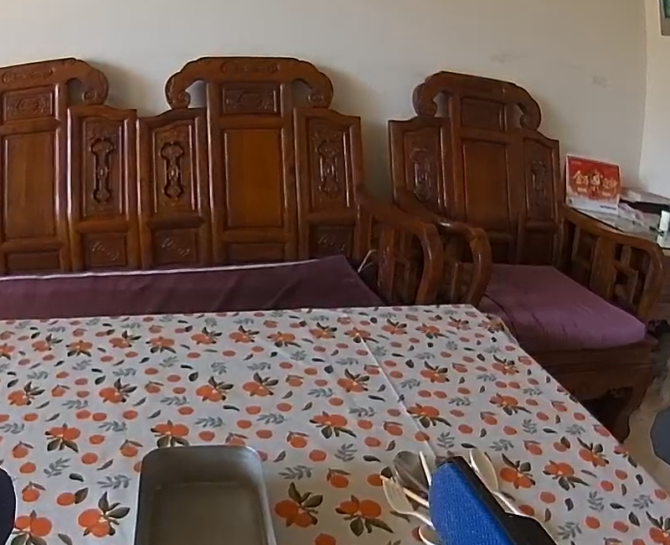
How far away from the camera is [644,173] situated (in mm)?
1998

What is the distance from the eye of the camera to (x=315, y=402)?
0.692 m

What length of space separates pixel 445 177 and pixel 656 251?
746 millimetres

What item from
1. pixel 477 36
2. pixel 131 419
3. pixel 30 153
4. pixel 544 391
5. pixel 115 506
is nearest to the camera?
pixel 115 506

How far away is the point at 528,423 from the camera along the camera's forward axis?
684mm

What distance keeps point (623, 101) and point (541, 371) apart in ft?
5.529

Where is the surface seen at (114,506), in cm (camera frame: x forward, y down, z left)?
(46.1, 24.4, 22.3)

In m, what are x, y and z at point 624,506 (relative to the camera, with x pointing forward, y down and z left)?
(0.521, 0.269, -0.377)

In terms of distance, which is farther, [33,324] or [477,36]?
[477,36]

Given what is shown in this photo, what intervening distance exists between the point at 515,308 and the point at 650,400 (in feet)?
2.743

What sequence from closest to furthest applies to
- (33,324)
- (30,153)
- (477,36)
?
(33,324), (30,153), (477,36)

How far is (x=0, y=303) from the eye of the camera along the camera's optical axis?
1.156 metres

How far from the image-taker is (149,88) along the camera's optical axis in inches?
58.36

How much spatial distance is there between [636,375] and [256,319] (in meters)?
1.174

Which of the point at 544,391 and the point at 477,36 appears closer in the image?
the point at 544,391

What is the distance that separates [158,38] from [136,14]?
109 millimetres

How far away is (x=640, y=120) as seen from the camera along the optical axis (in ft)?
6.413

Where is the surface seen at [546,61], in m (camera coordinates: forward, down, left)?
(1.779, -0.817, -0.857)

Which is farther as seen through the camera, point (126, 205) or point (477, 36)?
point (477, 36)

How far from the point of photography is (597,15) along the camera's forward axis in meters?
1.778

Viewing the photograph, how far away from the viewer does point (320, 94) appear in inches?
62.01

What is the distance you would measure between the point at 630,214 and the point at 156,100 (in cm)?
179.2

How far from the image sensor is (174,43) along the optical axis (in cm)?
146.1
